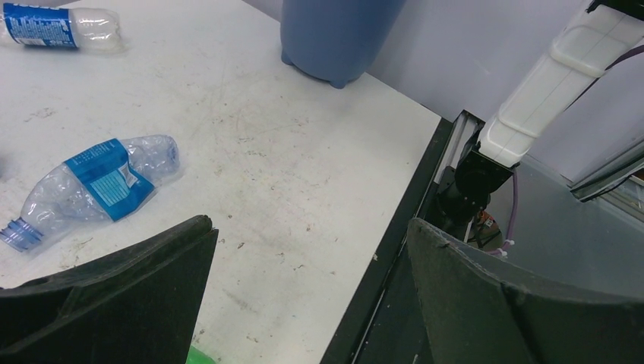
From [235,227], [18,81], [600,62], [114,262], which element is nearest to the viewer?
[114,262]

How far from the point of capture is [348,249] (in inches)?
18.26

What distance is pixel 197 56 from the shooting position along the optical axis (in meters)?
0.61

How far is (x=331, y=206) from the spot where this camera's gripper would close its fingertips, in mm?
350

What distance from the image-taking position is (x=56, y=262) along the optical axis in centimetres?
35.1

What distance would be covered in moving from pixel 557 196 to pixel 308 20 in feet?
2.00

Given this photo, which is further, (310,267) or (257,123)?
(257,123)

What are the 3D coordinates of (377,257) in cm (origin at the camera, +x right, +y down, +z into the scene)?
(8.1, 10.2, 47.0)

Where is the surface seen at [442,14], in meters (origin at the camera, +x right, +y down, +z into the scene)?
(0.244, -0.345, 0.651)

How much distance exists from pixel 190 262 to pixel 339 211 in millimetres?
383

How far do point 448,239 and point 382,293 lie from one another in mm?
356

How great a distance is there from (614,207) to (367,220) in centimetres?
61.5

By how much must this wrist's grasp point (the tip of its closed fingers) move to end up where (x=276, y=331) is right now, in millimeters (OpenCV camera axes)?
(-45, 149, 225)

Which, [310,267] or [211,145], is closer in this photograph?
[310,267]

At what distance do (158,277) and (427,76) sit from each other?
29.93 inches

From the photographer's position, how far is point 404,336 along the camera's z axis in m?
0.41

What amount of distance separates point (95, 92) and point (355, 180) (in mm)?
426

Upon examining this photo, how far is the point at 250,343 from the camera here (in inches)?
14.13

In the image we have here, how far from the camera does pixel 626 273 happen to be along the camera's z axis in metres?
0.60

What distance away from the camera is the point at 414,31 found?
27.38 inches

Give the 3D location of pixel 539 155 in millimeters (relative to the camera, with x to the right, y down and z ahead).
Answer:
(489, -68, 725)

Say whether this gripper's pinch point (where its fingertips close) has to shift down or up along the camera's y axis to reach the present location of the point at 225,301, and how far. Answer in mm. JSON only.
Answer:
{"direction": "down", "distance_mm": 116}

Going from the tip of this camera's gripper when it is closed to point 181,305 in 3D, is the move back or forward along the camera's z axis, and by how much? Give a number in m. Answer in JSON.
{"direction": "back", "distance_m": 0.035}

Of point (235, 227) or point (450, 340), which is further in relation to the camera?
point (235, 227)

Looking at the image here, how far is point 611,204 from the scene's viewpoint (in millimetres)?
719

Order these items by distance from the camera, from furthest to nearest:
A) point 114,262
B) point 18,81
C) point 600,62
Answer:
1. point 18,81
2. point 600,62
3. point 114,262

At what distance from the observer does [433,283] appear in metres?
0.11
